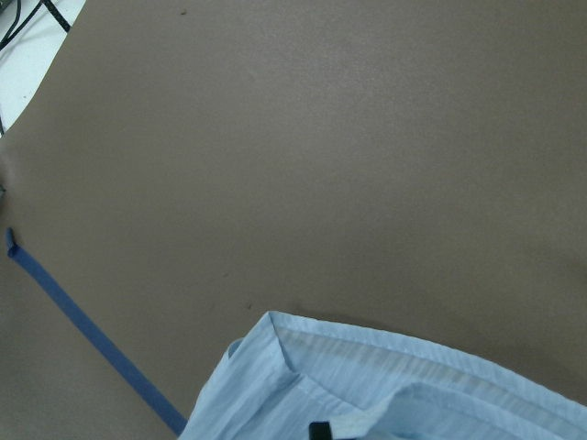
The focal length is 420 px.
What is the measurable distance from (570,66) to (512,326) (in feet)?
0.360

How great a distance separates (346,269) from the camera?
0.662 ft

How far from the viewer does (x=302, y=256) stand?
0.690 ft

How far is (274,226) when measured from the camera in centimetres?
21.7

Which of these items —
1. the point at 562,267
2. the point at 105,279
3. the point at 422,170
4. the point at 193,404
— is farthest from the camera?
the point at 105,279

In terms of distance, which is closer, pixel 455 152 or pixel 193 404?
pixel 455 152

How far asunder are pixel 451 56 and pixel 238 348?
17.5 centimetres

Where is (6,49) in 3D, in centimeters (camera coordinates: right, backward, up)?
(-32.2, -47.1, 18.9)

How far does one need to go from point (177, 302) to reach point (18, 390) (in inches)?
5.23

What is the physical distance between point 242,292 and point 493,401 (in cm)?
12.3

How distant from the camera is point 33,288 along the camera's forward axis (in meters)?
0.273

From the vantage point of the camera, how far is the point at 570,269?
0.168 meters

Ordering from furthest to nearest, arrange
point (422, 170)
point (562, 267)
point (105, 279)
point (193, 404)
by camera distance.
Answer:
1. point (105, 279)
2. point (193, 404)
3. point (422, 170)
4. point (562, 267)

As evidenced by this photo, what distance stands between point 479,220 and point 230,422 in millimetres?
155

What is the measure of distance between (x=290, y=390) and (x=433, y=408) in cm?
6.6

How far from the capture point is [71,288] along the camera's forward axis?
0.261m

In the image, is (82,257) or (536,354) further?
(82,257)

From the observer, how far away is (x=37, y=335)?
267 millimetres

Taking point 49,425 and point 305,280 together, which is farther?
point 49,425

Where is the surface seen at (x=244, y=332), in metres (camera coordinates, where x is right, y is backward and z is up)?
(-0.026, -0.217, -0.058)

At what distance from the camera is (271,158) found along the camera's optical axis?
0.222 m

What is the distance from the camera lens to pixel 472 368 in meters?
0.176

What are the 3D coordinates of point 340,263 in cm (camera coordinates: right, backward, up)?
(2.2, -20.3, -2.2)
